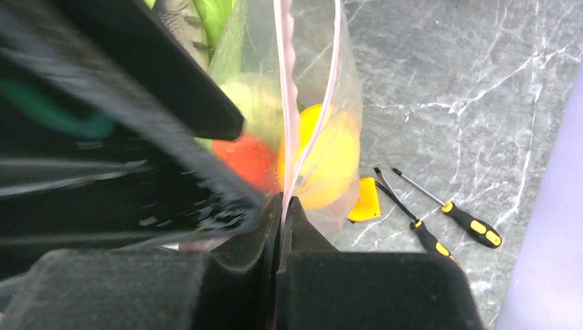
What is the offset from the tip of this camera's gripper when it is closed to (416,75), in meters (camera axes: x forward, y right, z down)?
(0.290, 0.183, -0.148)

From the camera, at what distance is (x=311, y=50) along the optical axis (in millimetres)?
411

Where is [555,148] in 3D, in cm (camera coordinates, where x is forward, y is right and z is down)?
(48.7, 42.8, -2.6)

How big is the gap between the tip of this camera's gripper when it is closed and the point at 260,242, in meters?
0.064

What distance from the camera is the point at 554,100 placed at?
482 mm

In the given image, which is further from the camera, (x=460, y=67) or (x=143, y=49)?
(x=460, y=67)

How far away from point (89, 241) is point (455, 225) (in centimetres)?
48.7

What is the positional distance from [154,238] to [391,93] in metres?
0.411

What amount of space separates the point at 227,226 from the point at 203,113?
0.182ft

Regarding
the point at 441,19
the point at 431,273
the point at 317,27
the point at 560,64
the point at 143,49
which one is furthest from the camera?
the point at 560,64

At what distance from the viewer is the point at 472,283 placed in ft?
1.518

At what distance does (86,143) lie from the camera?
0.206 ft

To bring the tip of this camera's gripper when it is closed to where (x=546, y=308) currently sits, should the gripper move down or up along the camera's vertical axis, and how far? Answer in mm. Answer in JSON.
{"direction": "down", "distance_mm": 191}

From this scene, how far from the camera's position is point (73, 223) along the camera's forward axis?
69 millimetres

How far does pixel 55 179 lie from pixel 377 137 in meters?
0.406

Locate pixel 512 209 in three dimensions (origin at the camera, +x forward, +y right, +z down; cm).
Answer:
(47.3, 34.6, 7.3)

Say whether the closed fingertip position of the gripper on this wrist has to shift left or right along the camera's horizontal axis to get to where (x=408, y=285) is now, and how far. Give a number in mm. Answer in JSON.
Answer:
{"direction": "right", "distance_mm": 17}

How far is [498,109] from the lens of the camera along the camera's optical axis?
46.4 cm

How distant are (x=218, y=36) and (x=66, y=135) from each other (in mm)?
360

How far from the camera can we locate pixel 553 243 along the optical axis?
447mm

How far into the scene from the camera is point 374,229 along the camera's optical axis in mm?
432

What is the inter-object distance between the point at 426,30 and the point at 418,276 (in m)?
0.493

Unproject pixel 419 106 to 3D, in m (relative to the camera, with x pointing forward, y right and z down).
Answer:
(0.441, 0.182, -0.085)

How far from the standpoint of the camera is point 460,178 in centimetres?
45.5

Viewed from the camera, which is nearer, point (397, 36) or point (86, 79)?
point (86, 79)

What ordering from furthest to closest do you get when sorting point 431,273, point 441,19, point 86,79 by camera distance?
point 441,19, point 86,79, point 431,273

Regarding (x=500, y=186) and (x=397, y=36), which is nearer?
(x=397, y=36)
